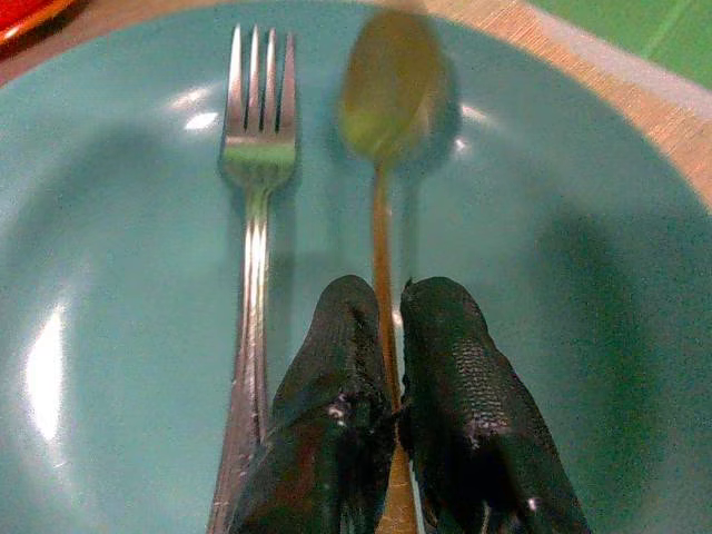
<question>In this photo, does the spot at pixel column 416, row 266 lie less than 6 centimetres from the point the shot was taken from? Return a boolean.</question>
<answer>False</answer>
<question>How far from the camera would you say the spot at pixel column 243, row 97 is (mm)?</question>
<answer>141 millimetres</answer>
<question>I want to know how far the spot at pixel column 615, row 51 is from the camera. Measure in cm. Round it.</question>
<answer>16 centimetres</answer>
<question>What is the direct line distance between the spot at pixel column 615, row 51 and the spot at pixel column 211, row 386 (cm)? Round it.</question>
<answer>18 centimetres</answer>
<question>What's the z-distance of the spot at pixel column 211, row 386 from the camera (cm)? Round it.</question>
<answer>11 centimetres</answer>
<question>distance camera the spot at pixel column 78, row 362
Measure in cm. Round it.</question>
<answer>12 centimetres</answer>
